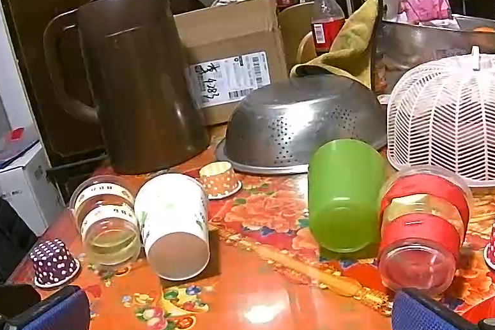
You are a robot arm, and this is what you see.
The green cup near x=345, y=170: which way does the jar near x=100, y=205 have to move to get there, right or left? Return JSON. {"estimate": "right"}
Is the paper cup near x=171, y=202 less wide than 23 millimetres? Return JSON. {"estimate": false}
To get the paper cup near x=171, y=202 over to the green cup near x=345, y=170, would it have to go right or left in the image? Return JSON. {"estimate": "right"}
